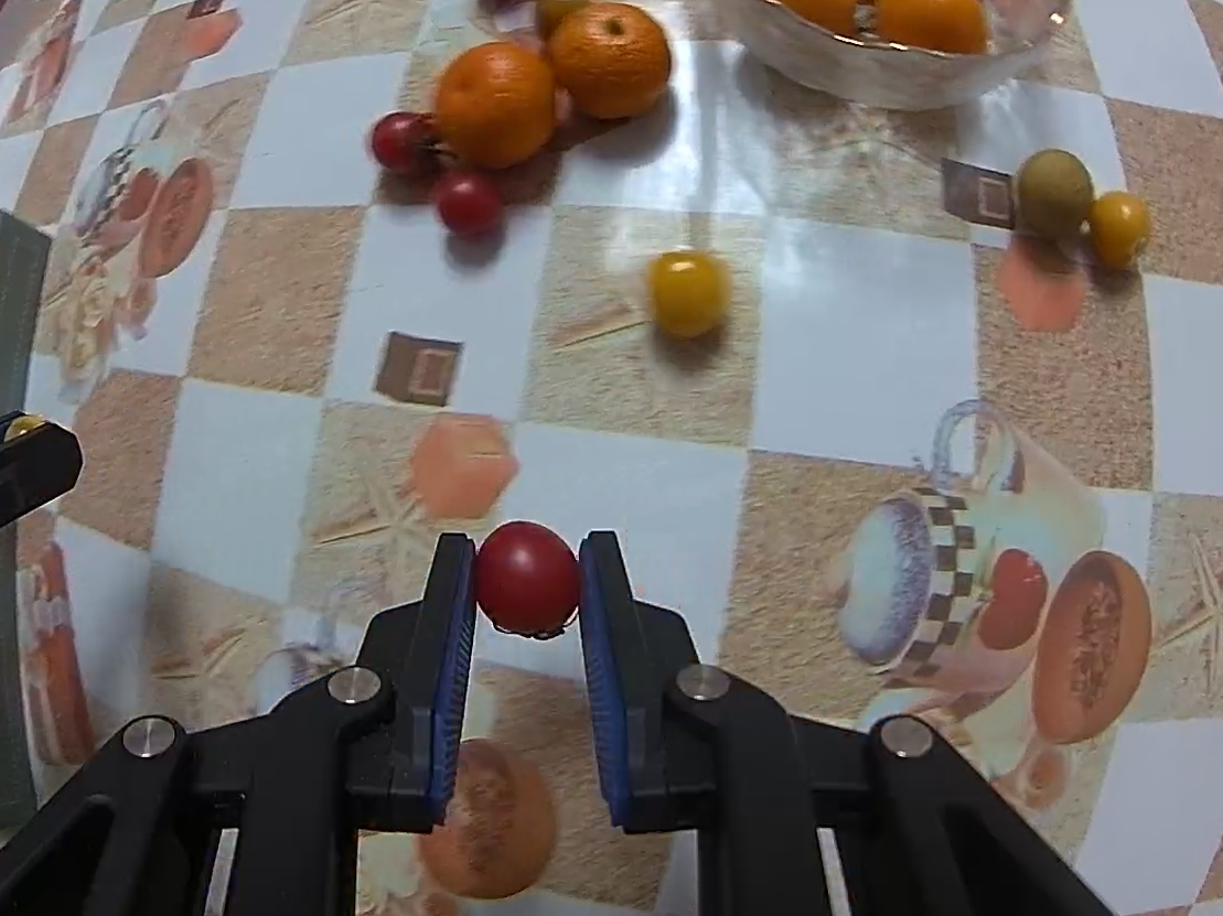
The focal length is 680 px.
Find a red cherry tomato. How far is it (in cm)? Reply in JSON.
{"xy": [527, 578], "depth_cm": 11.2}
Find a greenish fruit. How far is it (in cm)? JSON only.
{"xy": [1055, 192], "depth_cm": 13.6}
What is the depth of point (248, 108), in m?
0.248
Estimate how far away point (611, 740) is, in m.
0.072
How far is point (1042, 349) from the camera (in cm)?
14.8
